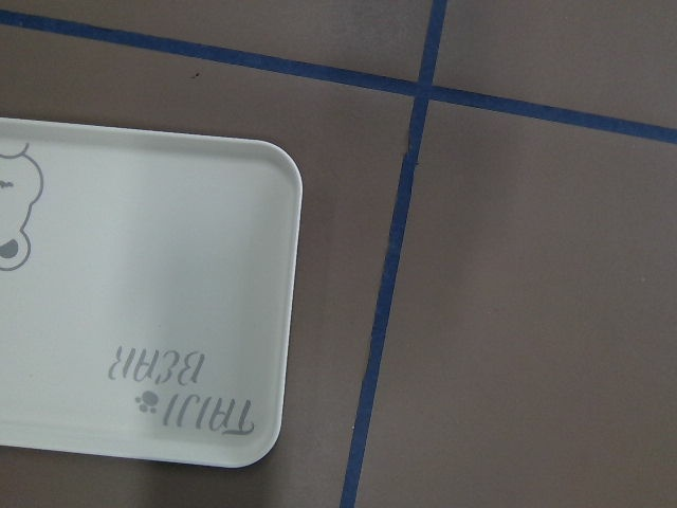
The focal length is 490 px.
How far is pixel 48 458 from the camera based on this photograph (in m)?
0.346

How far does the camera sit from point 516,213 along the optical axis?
1.139 feet

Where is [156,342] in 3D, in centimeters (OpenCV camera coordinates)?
(-13.0, 6.4, 34.5)

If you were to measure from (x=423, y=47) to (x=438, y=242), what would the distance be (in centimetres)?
13.9

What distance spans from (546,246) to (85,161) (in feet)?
1.087

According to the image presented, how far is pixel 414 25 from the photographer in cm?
34.6

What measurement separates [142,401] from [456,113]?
0.301 m

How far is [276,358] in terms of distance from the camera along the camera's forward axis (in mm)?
345

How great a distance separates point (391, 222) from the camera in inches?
13.64

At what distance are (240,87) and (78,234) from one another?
15.4 cm

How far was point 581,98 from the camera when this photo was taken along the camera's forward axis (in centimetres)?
34.7

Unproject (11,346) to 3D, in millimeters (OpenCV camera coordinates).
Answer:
(-232, 67, 345)

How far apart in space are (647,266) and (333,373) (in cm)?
23.6

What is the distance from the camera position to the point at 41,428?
344mm

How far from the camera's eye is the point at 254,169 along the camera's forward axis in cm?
34.4

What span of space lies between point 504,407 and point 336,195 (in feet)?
0.631

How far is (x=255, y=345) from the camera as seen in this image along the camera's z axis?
345 millimetres

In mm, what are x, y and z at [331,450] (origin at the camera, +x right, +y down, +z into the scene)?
(-6, 140, 347)
